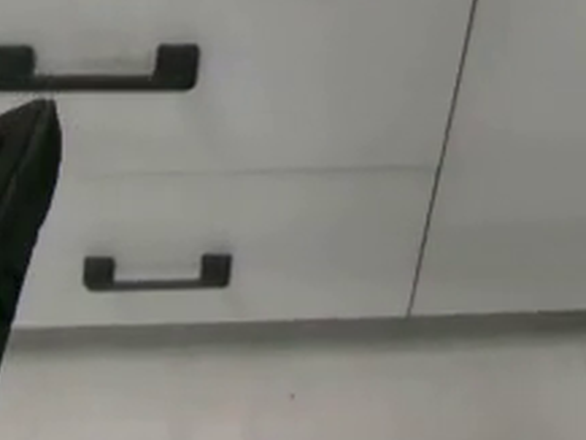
From this vantage point, how far off is the point at [241, 39], in centimetres? Format: JSON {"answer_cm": 42.6}
Can you tell how far the point at [536, 333] is from the camera, in centimetres? Format: JSON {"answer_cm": 79.1}
Can you tell if the point at [333, 373] is more than 40 cm away from the camera? Format: JSON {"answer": true}
Next, the distance between the point at [333, 373] and the point at [306, 228]. Give it in centimetres. Format: JSON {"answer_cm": 24.3}
Which is at a greater distance from the camera, the point at [58, 319] or the point at [357, 14]? Format: JSON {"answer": "point at [58, 319]"}
I want to know how far the point at [103, 319] is from the camera. Give it in centimetres. Format: JSON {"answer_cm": 68.0}
At what distance from the camera does the point at [306, 228] appear, in centimetres? Format: JSON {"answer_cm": 57.1}
If you stretched a string from the point at [357, 14] straight to the point at [103, 319], how long would it be, in centimetres? Format: JSON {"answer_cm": 36.3}
